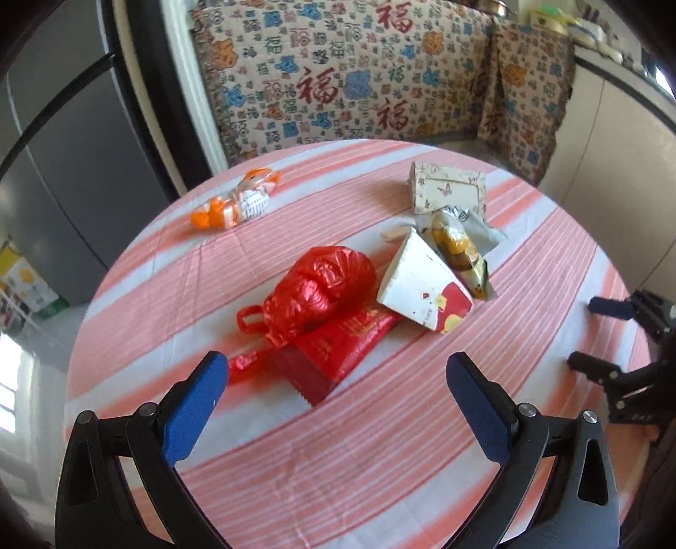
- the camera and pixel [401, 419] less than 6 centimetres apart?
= No
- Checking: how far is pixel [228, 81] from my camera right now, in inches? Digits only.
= 18.1
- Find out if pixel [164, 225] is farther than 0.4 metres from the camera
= No
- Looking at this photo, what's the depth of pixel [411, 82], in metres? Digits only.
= 0.580
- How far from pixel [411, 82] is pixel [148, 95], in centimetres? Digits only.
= 70.5
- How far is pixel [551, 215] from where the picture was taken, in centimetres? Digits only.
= 22.5
